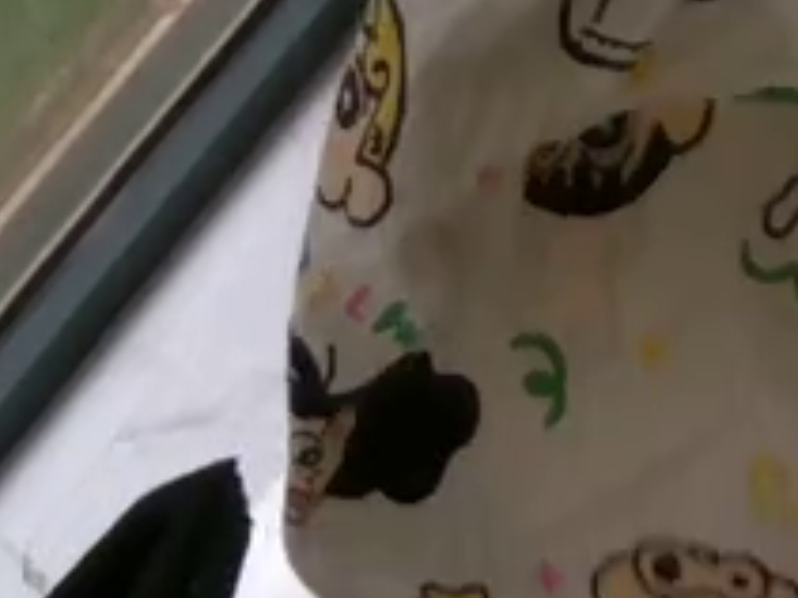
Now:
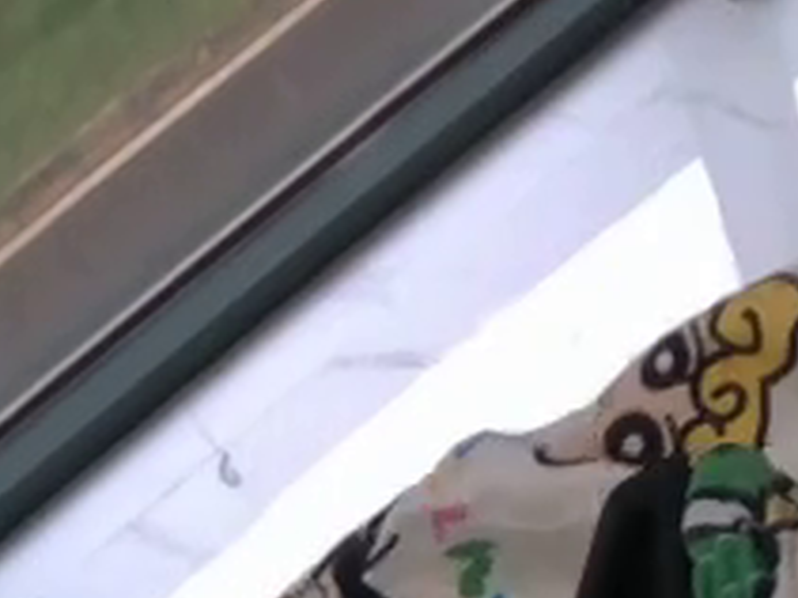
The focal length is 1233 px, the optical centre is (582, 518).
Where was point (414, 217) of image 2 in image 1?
[170, 277]
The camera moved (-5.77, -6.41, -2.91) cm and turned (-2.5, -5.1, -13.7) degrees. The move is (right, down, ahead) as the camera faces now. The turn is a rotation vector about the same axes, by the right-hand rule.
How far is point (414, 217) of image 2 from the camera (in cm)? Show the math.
Same point in image 1: (170, 277)
Lens distortion: small
Corrected for the turn = (170, 277) rotated by (2.5, 5.1, 13.7) degrees = (358, 150)
Parallax in y = 150 − 217 = -67 px
Pixels from centre = 150 − 518 = -368 px
Depth = (focal length × move down − pixels from centre × move ahead) / parallax = (1233 × (-6.41) − (-368) × (-2.91)) / (-67) = (-7903.53 − 1070.88) / (-67) = -8974.41 / (-67) = 133.9 cm
